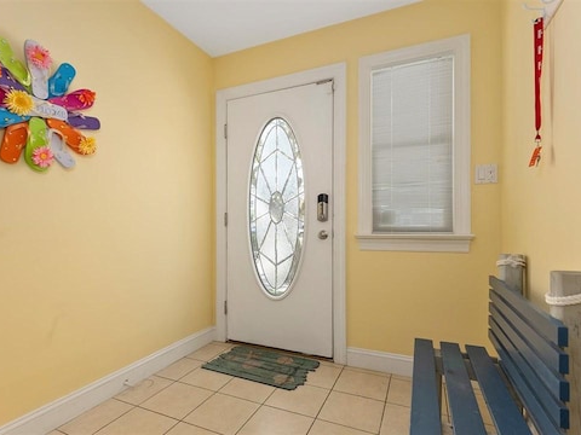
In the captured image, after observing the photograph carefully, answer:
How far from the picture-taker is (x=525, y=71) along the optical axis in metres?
1.58

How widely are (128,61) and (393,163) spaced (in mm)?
1952

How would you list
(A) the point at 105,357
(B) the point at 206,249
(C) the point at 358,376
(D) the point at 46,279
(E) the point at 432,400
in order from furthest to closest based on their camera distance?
(B) the point at 206,249 > (C) the point at 358,376 > (A) the point at 105,357 > (D) the point at 46,279 > (E) the point at 432,400

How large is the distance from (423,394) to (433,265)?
1141mm

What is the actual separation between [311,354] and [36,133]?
7.55 feet

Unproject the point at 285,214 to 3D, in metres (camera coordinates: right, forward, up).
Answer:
(-0.05, 2.63, 0.02)

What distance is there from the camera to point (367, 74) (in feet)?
7.78

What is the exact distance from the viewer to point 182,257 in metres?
2.54

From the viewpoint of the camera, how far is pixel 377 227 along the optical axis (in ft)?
7.76

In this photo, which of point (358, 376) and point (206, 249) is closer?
point (358, 376)

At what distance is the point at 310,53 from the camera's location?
2.55 meters

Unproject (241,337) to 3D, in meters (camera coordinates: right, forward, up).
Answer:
(-0.44, 2.76, -1.06)

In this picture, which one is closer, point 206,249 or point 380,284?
point 380,284

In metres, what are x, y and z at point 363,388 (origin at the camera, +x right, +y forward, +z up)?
(0.47, 2.07, -1.10)

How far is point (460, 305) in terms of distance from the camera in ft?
7.04

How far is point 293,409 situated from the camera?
183cm

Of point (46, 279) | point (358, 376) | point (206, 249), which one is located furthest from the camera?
point (206, 249)

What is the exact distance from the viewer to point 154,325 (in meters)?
2.25

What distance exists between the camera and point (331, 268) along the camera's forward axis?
246 cm

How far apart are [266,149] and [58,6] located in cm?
159

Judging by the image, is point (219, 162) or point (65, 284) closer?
point (65, 284)

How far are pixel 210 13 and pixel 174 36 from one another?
376 mm

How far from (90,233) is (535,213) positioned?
7.47ft
